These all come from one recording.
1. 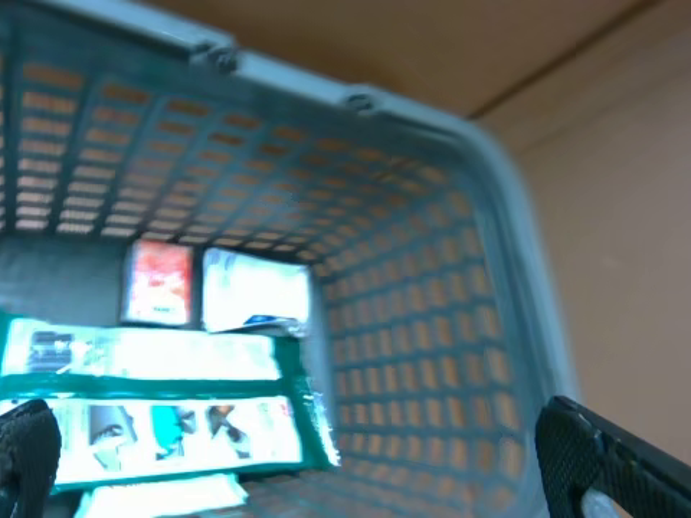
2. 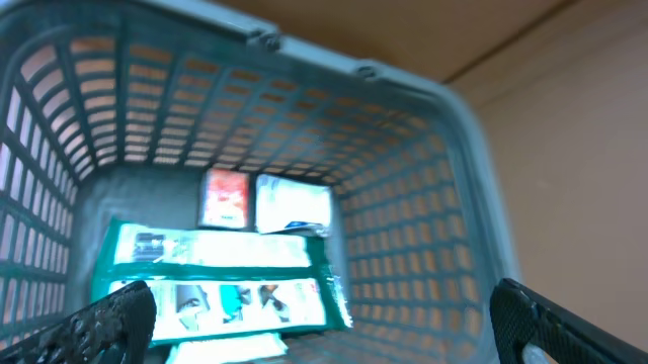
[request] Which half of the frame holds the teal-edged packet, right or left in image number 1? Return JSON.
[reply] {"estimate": "left"}
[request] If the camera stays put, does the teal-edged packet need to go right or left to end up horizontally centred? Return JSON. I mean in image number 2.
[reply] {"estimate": "right"}
